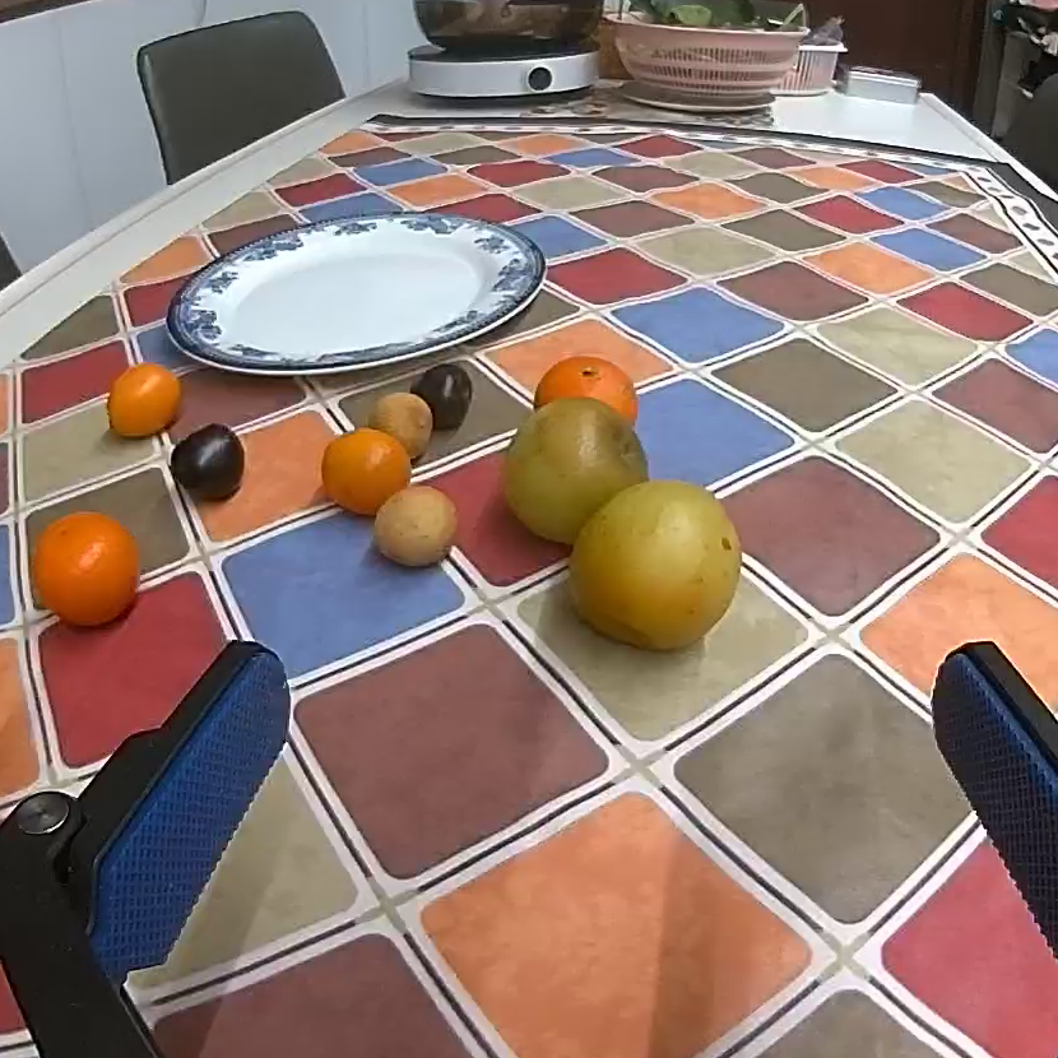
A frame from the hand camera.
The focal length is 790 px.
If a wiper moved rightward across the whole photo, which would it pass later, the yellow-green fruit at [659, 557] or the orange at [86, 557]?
The yellow-green fruit
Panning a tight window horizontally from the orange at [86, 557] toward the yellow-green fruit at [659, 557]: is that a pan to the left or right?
Right
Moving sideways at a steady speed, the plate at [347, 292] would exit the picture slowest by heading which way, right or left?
Right
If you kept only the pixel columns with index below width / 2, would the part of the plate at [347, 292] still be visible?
Yes
